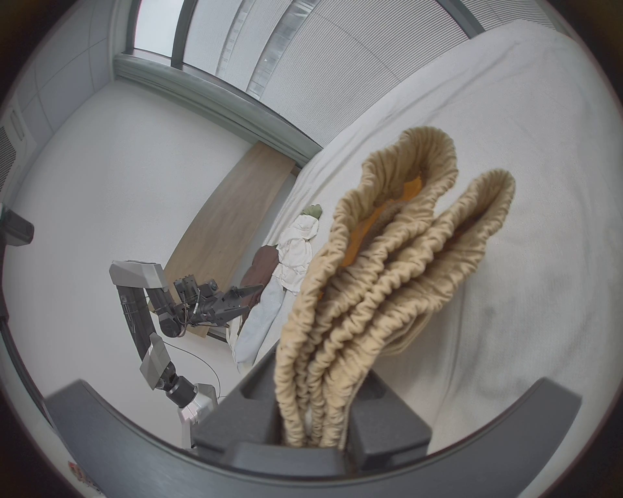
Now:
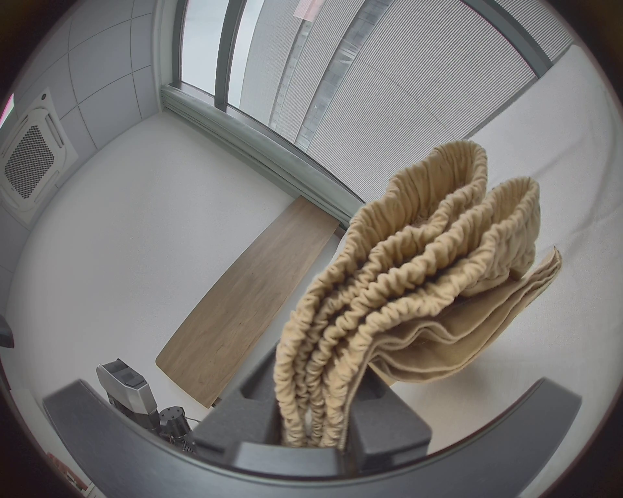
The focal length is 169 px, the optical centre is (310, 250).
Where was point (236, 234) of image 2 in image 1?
[203, 179]
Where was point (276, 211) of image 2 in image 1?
[238, 155]
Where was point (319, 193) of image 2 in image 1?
[276, 135]
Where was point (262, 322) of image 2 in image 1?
[238, 247]
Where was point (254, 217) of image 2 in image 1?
[218, 163]
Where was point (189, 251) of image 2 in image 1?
[162, 200]
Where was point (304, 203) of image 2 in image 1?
[263, 147]
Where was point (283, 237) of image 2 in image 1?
[247, 176]
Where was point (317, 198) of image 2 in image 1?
[274, 141]
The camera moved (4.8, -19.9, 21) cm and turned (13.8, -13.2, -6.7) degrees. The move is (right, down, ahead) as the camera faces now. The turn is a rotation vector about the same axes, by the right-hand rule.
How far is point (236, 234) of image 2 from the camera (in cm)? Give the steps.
In image 1: (203, 179)
Lens distortion: too large to triangulate
Depth ≈ 108.0 cm
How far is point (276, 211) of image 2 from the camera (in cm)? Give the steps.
In image 1: (238, 155)
Lens distortion: too large to triangulate
Depth ≈ 126.4 cm
